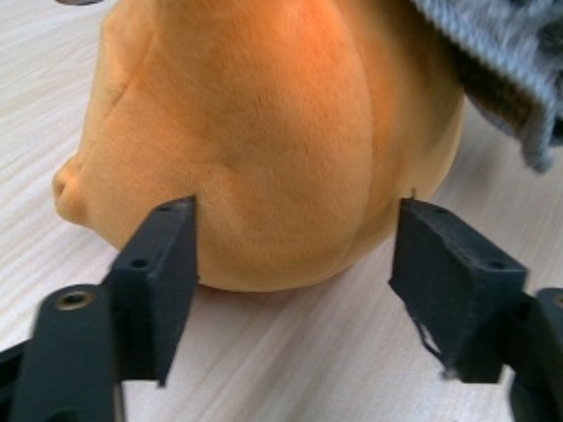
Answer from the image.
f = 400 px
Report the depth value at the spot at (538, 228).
7.4 in.
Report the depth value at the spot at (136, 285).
2.6 in.
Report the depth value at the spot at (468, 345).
2.9 in.
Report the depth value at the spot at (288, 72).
3.7 in.
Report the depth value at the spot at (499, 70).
4.5 in.
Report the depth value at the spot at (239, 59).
3.3 in.
